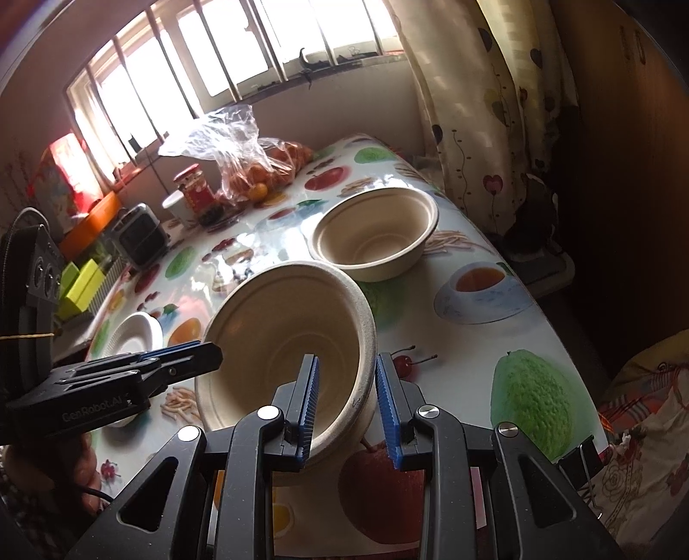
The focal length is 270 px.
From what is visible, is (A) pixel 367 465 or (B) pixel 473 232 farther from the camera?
(B) pixel 473 232

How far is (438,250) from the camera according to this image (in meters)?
0.262

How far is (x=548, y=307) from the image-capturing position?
720 mm

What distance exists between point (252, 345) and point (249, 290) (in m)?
0.042

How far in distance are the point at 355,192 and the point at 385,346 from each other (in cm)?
27.6

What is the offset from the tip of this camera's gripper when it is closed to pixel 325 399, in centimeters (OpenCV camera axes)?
(-1.3, 3.4, 3.7)

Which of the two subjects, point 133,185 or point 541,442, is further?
point 133,185

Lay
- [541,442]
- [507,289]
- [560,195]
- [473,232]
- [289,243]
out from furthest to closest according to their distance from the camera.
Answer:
1. [560,195]
2. [289,243]
3. [473,232]
4. [507,289]
5. [541,442]

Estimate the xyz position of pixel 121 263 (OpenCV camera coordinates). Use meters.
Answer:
(-0.691, -0.091, 0.608)

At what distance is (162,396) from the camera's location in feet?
0.811

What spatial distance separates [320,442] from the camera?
0.107 metres

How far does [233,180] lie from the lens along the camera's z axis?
0.495m

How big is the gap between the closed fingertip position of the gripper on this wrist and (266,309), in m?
0.088

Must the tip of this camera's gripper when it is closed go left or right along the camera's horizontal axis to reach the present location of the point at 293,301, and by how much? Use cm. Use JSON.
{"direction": "left", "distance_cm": 3.7}

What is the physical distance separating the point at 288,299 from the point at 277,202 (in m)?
0.353

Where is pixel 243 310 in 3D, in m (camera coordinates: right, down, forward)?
(-0.074, 0.013, 0.187)

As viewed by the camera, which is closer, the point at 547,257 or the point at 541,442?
the point at 541,442

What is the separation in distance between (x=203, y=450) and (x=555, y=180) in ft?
3.324

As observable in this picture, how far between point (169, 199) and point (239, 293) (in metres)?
0.549

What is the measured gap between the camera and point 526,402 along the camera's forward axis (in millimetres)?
143

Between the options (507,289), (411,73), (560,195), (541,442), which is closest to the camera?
(541,442)

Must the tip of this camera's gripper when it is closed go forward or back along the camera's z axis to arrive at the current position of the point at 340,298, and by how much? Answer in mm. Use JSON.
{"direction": "forward", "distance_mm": 30}

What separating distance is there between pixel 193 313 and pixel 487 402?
357 mm

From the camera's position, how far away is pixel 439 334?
0.205 metres

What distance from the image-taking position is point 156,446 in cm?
20.1

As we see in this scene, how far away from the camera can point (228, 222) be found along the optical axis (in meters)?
0.498

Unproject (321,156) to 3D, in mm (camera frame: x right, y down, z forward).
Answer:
(-54, -338, 593)
